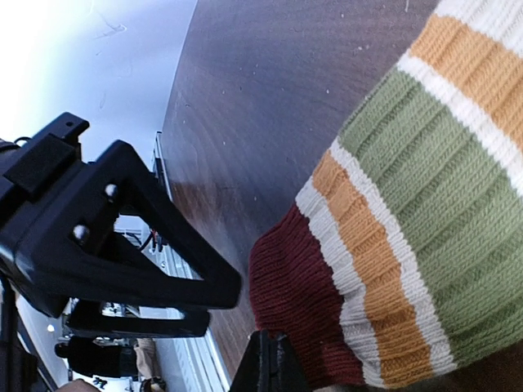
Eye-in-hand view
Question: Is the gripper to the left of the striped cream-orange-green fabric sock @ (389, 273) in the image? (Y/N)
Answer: Y.

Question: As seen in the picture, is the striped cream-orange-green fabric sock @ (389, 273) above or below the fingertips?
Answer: Above.

